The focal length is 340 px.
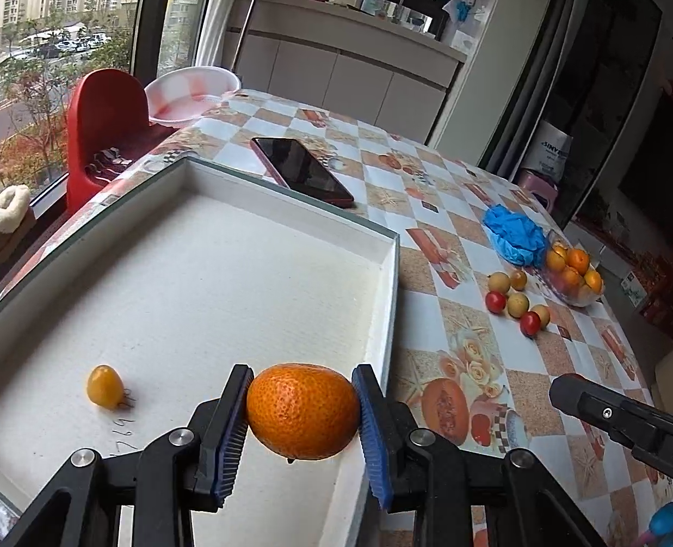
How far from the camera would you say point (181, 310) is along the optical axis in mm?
196

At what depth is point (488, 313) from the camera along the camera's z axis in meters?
0.314

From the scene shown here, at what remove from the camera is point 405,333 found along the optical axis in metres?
0.256

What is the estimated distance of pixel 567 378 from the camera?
14.0 cm

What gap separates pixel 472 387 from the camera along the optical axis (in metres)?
0.236

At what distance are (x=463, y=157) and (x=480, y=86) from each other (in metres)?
0.394

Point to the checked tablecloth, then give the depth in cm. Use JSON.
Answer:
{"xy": [463, 220], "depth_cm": 46.1}

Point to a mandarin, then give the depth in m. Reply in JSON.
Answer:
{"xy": [302, 411], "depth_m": 0.089}

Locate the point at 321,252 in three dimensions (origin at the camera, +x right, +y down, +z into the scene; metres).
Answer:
(-0.013, -0.018, 0.290)

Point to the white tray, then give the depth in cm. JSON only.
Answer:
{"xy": [212, 264], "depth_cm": 23.6}

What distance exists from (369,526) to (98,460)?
0.467 ft

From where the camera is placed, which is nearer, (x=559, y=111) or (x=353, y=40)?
(x=353, y=40)

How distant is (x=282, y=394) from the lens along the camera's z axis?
0.298 feet

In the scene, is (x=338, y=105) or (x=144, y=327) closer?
(x=144, y=327)

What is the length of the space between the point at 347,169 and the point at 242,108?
236 millimetres

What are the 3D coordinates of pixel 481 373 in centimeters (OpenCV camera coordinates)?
(12.1, 8.0, 25.0)

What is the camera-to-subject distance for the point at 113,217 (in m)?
0.204

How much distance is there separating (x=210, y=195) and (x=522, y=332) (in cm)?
34.1

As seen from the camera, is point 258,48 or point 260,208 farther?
point 258,48

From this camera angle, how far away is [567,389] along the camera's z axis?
0.137m
